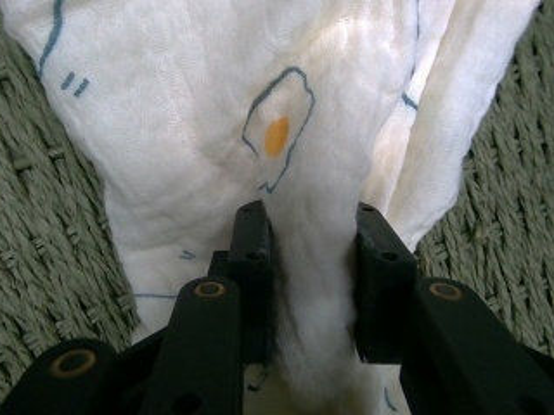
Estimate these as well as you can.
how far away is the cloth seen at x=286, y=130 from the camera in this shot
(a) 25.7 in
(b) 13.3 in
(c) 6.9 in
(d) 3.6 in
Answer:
(d)
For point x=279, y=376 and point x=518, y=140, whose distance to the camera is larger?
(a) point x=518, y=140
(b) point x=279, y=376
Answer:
(a)
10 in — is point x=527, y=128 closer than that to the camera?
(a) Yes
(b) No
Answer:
(a)
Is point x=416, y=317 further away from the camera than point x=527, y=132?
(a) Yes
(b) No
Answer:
(b)
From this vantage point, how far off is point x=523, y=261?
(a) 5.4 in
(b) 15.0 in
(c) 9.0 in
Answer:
(a)
